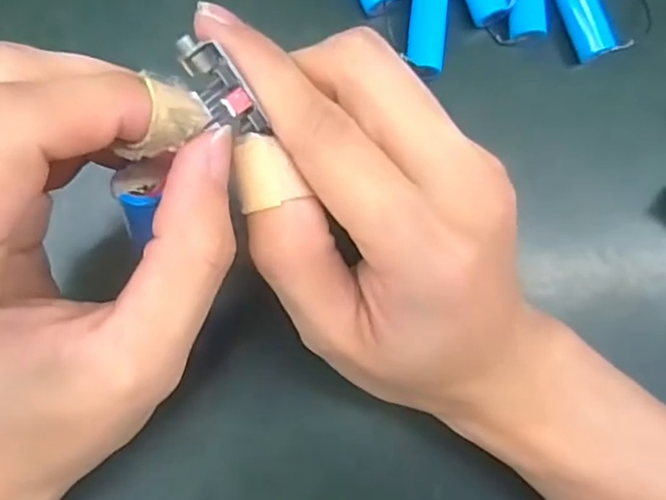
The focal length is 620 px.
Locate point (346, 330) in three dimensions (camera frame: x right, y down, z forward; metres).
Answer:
(0.003, 0.021, 0.159)

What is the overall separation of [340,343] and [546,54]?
17.3 cm

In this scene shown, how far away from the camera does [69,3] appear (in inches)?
9.75

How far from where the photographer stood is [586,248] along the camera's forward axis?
25.9 centimetres

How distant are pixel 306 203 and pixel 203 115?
3.1 centimetres

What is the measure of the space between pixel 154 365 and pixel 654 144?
0.230 metres

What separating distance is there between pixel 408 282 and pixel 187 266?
0.167ft

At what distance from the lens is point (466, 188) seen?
0.150 m

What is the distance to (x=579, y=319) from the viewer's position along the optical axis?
0.257 metres

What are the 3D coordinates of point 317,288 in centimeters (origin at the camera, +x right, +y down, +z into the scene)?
(-0.4, 1.0, 15.3)

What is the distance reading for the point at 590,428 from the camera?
202 millimetres

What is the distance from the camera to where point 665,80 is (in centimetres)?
27.2

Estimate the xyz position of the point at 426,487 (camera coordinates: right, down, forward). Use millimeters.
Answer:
(35, 91, 235)

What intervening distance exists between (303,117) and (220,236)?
0.033m

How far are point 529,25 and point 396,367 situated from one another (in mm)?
164

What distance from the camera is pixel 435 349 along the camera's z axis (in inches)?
6.30

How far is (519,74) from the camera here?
0.872ft

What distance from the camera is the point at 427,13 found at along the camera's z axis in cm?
25.0
